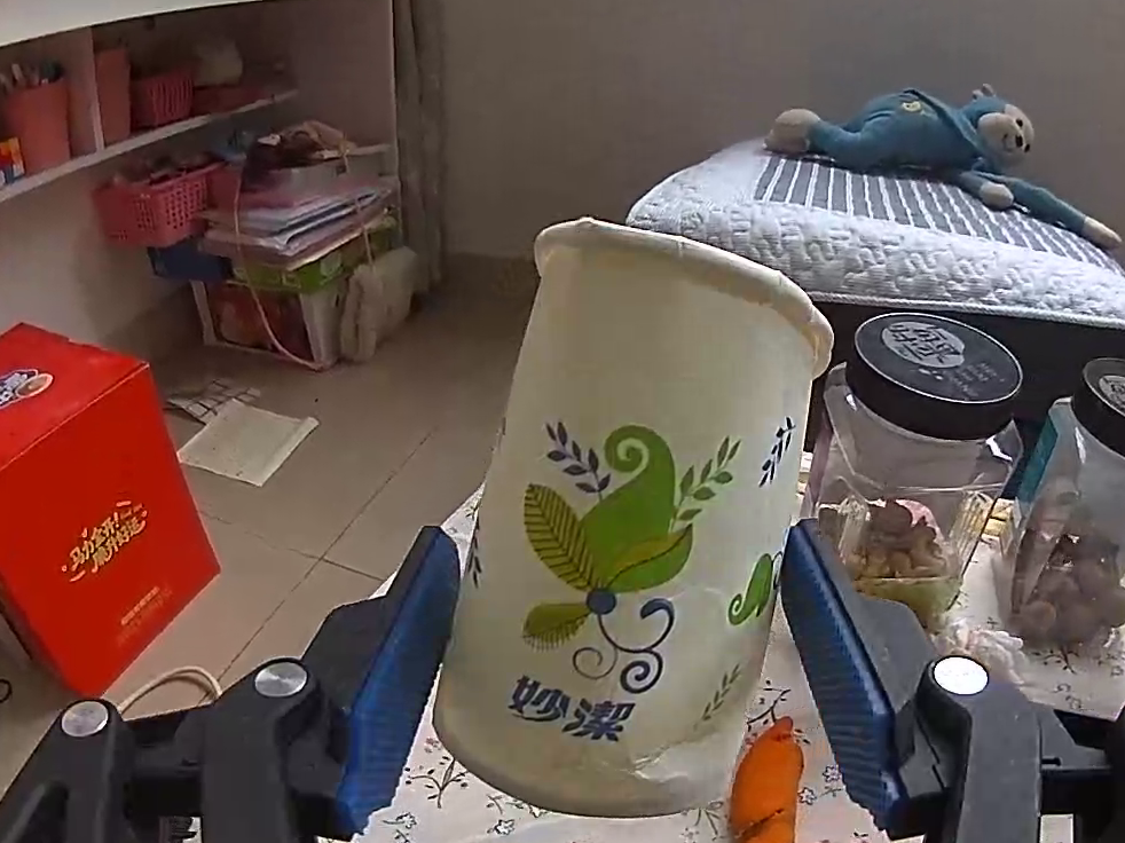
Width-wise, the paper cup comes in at forty-two millimetres.
